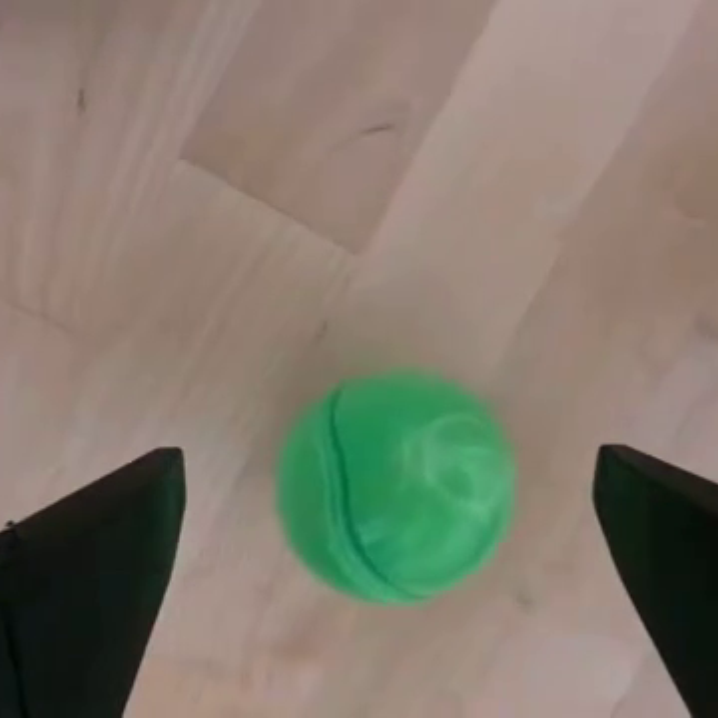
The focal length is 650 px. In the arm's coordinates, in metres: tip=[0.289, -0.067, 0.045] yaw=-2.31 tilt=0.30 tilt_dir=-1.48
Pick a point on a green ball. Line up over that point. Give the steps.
Green ball: pixel (395, 459)
Where the gripper would land: (371, 455)
Offset right in the picture ≈ 0.004 m
Offset up in the picture ≈ 0.000 m
Picture right, in the arm's axes = (cos(yaw), sin(yaw)) = (cos(-2.31), sin(-2.31)) = (-0.674, -0.739)
Picture up, in the arm's axes = (-sin(yaw), cos(yaw)) = (0.739, -0.674)
Move = offset right · picture right + offset up · picture up = 0.004 · (-0.674, -0.739) + 0.000 · (0.739, -0.674) = (-0.003, -0.003) m
New position = tip + move = (0.289, -0.067) + (-0.003, -0.003) = (0.286, -0.070) m
Length of the move = √((-0.003)² + (-0.003)²) = 0.004 m
Lined up already (within 0.02 m)? 0.004 < 0.02, so yes
